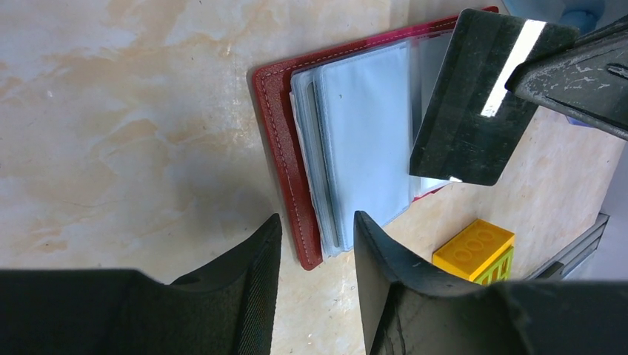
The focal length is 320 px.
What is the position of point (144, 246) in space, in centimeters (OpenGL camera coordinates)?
(-6.6, -2.6, -12.1)

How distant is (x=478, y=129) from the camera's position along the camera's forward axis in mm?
163

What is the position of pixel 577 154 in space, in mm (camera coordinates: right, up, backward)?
(315, 28, -386)

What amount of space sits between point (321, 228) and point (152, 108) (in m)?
0.09

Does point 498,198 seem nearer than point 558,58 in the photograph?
No

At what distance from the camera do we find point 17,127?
0.295 feet

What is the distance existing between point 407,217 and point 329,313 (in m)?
0.08

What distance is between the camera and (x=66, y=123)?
0.314ft

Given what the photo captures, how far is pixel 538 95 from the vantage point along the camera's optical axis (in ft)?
0.48

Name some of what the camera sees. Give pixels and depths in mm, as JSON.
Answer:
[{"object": "dark credit card", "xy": [474, 112], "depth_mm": 159}, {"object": "table", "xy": [112, 112], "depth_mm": 101}, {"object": "card holder", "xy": [275, 141], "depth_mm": 136}]

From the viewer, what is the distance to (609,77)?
0.14m

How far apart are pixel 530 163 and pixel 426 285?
309mm

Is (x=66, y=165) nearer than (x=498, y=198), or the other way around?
(x=66, y=165)

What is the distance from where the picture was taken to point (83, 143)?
10.0 centimetres

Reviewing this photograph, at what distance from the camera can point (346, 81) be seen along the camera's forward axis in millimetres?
133

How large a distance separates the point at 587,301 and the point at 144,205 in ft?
0.41

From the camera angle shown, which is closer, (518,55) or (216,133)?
(216,133)

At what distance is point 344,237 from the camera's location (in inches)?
6.36
